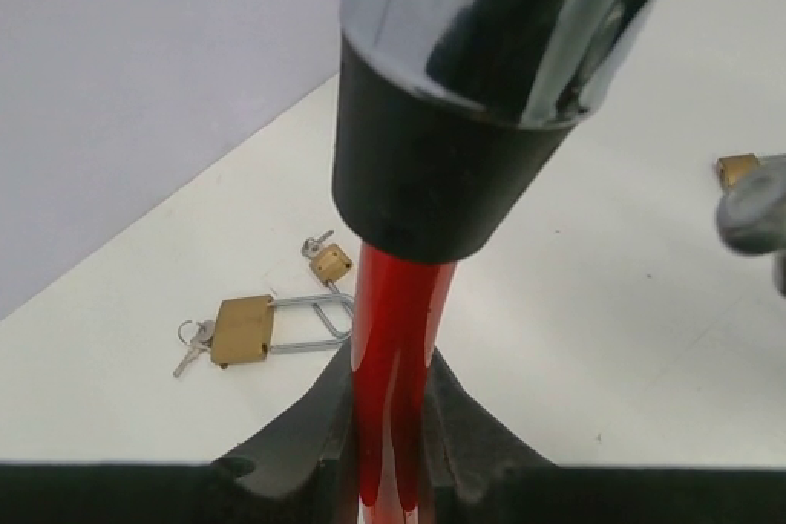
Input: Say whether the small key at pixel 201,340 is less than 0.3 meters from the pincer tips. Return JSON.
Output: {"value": false}
